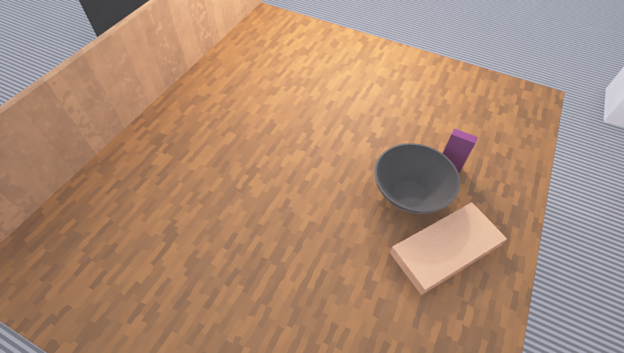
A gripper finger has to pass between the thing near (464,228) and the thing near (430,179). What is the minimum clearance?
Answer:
26 millimetres
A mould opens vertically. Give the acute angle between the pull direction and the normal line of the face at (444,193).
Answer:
53 deg
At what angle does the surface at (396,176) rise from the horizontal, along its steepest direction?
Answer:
44 deg
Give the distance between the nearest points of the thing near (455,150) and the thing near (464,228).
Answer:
111 millimetres
